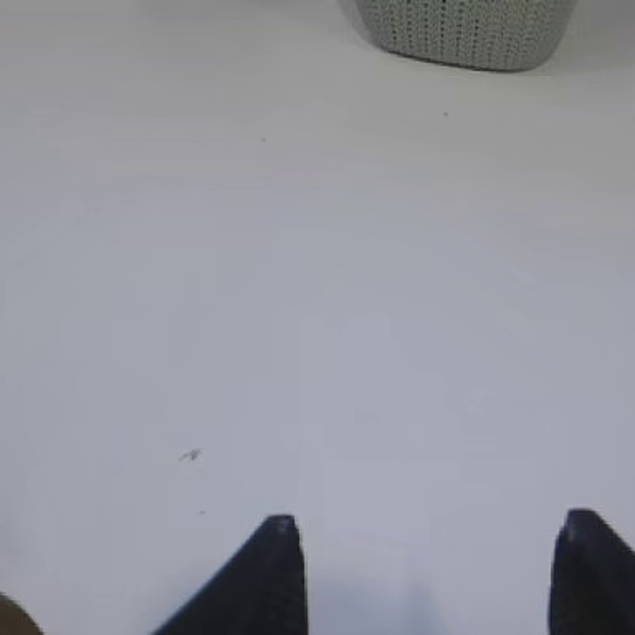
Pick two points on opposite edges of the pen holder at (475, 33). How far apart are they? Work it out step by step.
True span: about 11.8 cm
Edge pixels: (371, 35), (561, 35)
Span in the image = 561 - 371 = 190 px
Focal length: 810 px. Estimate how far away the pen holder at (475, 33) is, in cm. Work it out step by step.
Distance = focal length * true span / span in the image = 810 * 11.8 / 190 = 50.3 cm
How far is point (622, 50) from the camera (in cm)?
53.3
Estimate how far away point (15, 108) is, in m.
0.474
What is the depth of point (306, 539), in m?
0.334
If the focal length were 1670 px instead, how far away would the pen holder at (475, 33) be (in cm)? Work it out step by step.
Distance = focal length * true span / span in the image = 1670 * 11.8 / 190 = 103.7 cm
